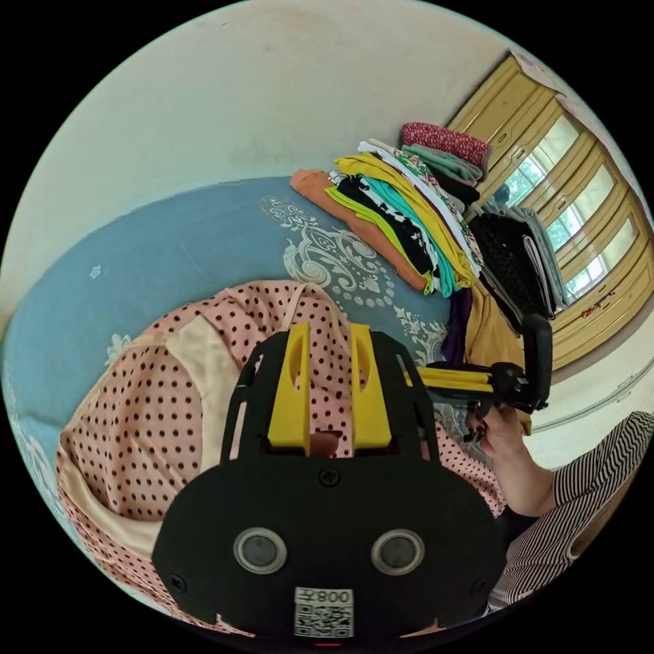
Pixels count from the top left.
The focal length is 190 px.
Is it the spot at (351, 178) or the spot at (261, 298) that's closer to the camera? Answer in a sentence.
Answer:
Of the spot at (351, 178) and the spot at (261, 298), the camera is closer to the spot at (261, 298).
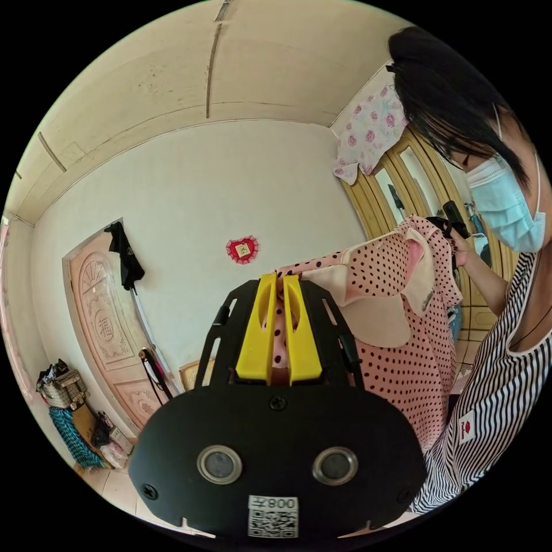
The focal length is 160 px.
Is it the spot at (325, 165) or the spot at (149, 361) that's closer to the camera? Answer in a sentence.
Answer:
Of the spot at (325, 165) and the spot at (149, 361), the camera is closer to the spot at (149, 361).
